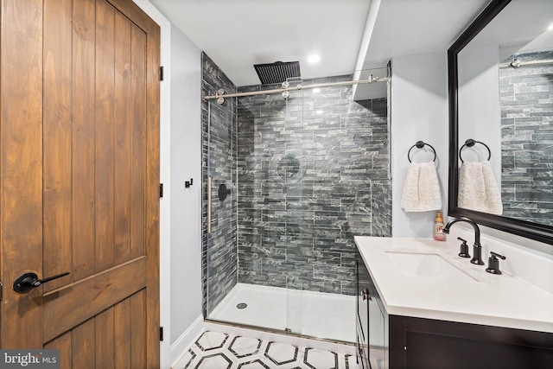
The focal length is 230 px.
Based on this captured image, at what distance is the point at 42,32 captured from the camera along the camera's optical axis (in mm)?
934

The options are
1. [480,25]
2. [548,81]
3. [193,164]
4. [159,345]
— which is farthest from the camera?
[193,164]

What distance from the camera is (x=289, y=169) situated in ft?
6.86

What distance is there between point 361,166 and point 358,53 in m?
1.06

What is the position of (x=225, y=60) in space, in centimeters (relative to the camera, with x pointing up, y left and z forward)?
(119, 49, 223)

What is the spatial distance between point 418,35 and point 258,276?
7.63 feet

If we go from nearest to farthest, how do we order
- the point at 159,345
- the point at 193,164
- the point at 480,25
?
the point at 480,25 → the point at 159,345 → the point at 193,164

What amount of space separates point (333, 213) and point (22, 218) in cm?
225

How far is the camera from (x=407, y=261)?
139cm

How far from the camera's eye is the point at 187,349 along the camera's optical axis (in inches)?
71.3

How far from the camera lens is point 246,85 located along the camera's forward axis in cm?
274

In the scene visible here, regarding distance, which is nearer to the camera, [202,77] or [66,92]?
[66,92]

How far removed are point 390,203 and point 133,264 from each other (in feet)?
5.99

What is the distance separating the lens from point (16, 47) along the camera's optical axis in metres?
0.86

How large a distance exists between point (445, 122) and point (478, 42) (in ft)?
1.64

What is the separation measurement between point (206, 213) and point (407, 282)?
1.65 m

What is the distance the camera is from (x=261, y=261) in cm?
229

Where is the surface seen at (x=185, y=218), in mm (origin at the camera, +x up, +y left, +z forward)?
(-267, 722, 1827)

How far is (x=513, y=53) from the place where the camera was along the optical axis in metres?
1.10

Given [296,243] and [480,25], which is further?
[296,243]

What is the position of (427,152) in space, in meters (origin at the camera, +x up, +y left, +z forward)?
(0.24, -1.12, 1.71)

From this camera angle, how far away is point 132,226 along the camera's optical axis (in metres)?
1.37

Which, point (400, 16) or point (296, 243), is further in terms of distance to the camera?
point (296, 243)
